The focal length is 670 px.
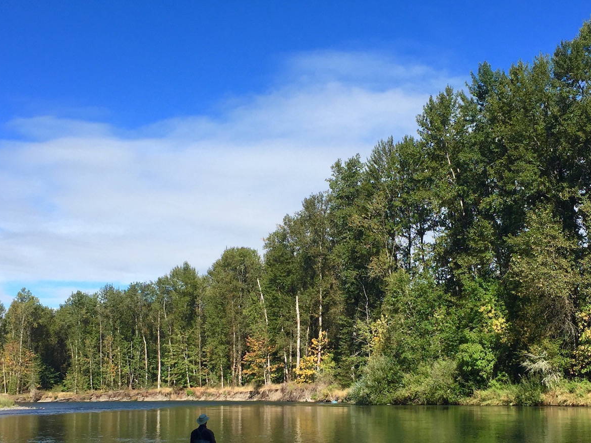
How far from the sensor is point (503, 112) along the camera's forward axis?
216 ft

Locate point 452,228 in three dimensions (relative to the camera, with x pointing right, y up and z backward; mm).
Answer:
(17010, -734, -72143)

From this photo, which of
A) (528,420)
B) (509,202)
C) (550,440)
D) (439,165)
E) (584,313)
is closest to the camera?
(550,440)

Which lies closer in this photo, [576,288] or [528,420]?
[528,420]

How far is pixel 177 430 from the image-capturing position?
40.2 metres

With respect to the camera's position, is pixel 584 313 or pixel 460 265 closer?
pixel 584 313

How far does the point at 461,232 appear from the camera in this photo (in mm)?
70836

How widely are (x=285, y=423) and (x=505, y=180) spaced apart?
31.5m

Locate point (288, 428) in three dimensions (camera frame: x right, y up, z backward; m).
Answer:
(-0.39, -12.41, -39.86)

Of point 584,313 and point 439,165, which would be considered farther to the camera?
point 439,165

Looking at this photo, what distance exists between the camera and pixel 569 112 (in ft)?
181

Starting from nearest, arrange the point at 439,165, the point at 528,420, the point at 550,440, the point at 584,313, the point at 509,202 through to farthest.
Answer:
the point at 550,440 < the point at 528,420 < the point at 584,313 < the point at 509,202 < the point at 439,165

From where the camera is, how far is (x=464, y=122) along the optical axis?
72069mm

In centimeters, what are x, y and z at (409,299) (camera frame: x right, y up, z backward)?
(1218, -832, -7100)

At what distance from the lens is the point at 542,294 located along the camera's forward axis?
54.1 metres

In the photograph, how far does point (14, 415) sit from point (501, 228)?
4950cm

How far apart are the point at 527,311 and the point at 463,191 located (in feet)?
54.5

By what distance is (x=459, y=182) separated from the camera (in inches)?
2823

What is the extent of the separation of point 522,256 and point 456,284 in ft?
55.0

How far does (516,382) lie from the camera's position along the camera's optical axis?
60.0m

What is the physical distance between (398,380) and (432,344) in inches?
199

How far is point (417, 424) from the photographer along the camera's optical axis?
3939 centimetres

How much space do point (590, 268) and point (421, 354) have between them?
20.6m
